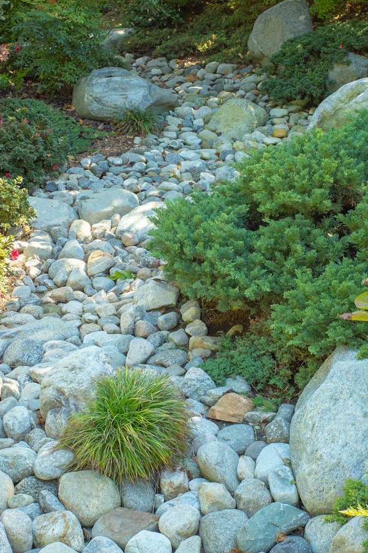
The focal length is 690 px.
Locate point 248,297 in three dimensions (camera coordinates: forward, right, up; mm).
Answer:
(3783, 351, -110)

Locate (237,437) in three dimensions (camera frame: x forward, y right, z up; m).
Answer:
(3.49, 0.27, -0.80)

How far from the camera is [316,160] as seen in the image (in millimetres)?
4209

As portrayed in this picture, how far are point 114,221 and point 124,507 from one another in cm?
322

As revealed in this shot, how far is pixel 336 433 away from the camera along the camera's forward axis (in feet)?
10.2

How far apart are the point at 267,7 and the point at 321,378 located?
8098 millimetres

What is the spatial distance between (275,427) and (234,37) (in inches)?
307

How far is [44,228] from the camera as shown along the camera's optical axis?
19.2 ft

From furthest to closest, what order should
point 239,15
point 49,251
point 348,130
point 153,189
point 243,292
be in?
1. point 239,15
2. point 153,189
3. point 49,251
4. point 348,130
5. point 243,292

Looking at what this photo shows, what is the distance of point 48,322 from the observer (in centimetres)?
453

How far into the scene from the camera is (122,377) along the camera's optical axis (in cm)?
344

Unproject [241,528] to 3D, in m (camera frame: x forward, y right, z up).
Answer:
(3.01, 0.24, -1.07)

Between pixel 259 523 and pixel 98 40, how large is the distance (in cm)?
689

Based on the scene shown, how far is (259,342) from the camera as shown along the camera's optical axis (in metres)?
3.92

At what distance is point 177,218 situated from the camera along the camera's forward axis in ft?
14.3

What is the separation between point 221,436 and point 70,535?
0.91 m

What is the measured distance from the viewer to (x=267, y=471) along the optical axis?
326 cm

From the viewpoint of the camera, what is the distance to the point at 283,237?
4.04m

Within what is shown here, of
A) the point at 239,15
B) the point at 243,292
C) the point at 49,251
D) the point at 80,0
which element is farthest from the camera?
the point at 239,15

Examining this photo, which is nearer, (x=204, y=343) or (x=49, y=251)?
(x=204, y=343)

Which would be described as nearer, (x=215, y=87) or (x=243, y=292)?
(x=243, y=292)

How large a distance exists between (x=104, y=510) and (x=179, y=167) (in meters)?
4.49

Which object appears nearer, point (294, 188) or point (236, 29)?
point (294, 188)
